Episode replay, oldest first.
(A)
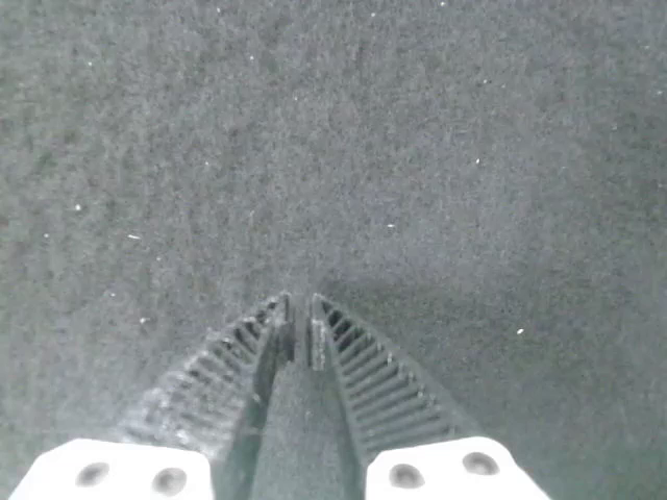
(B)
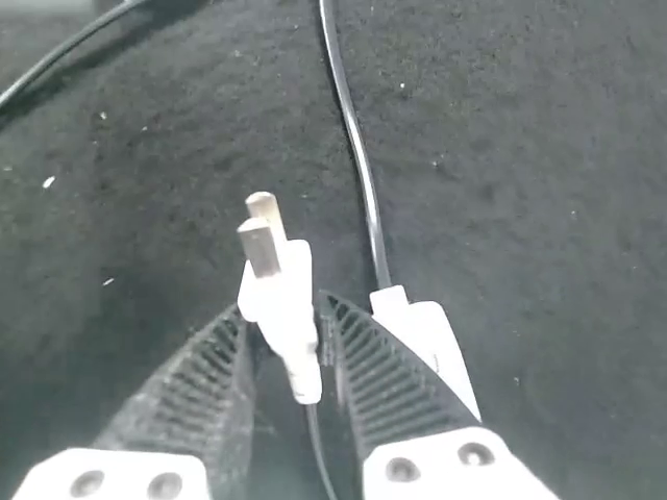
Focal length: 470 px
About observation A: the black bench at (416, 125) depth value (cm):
13
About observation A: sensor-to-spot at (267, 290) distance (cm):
13
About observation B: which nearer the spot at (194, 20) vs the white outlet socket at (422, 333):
white outlet socket at (422, 333)
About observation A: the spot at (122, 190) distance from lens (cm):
13
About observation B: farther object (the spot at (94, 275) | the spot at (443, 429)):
spot at (94, 275)
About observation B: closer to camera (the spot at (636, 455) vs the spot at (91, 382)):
spot at (91, 382)
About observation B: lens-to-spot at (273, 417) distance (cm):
15
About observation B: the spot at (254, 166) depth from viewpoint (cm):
17
